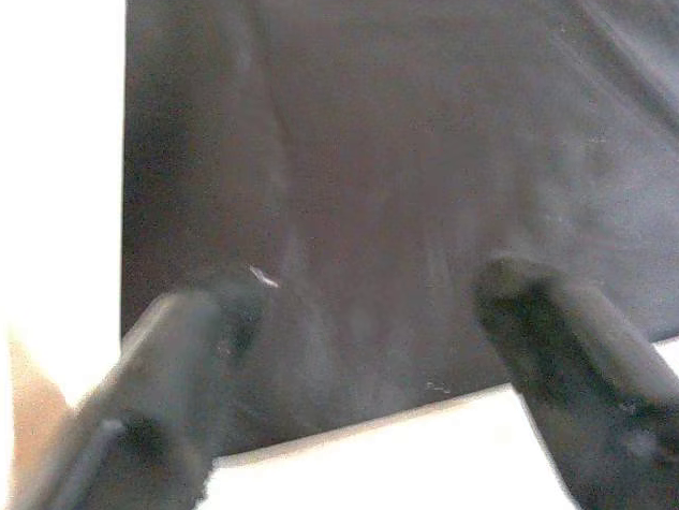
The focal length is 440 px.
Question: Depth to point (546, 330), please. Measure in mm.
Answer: Point (546, 330) sits about 73 mm away.

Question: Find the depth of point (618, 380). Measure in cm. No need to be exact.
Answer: About 6 cm from the camera.

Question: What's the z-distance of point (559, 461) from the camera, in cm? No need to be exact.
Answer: Around 7 cm.

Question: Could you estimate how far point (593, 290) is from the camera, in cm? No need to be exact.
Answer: It's about 7 cm away.

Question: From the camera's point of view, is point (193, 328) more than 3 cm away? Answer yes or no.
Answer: Yes

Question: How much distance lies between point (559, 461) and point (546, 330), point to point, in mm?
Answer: roughly 21 mm

